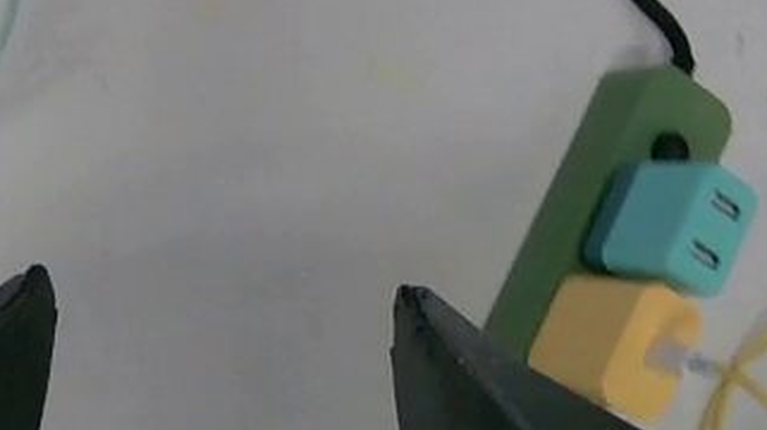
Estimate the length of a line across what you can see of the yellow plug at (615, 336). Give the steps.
Real span ≈ 4.3 cm
Endpoints: (550, 306), (661, 358)
Apparent span = √((661 − 550)² + (358 − 306)²) = 123 px
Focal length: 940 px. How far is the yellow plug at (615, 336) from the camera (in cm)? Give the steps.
Depth = focal length × real span ÷ apparent span = 940 × 4.3 ÷ 123 = 32.9 cm
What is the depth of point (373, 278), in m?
0.346
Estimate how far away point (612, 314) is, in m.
0.305
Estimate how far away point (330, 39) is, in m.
0.340
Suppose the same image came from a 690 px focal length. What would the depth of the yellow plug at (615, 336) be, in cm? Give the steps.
Depth = focal length × real span ÷ apparent span = 690 × 4.3 ÷ 123 = 24.1 cm
